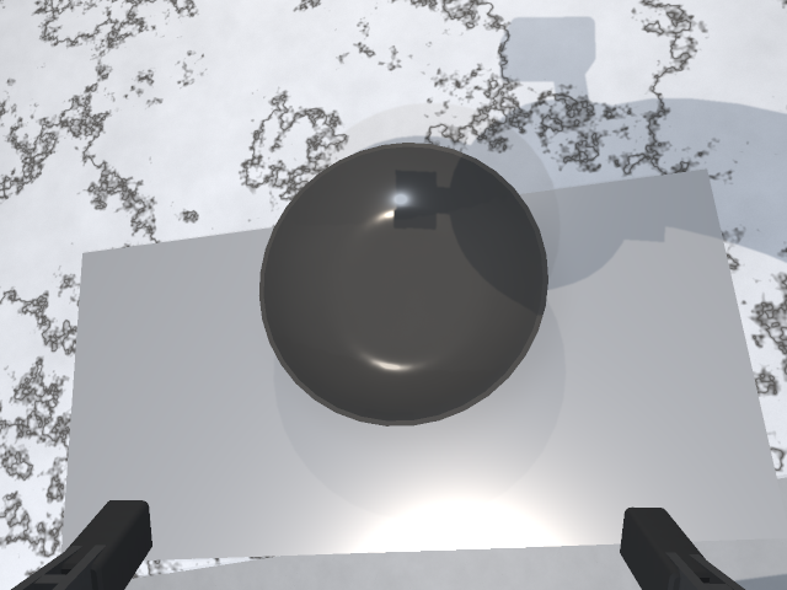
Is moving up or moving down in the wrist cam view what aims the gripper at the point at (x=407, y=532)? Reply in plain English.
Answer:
Go down to aim at the point at (x=407, y=532).
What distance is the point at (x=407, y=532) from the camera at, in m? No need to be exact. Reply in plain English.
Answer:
That's 0.33 m.
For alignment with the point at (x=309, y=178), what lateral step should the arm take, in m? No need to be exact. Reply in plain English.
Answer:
Should be 0.06 m left.
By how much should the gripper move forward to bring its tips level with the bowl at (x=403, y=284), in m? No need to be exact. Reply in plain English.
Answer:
It's 0.27 m.
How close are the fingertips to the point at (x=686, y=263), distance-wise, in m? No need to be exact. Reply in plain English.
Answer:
roughly 0.31 m
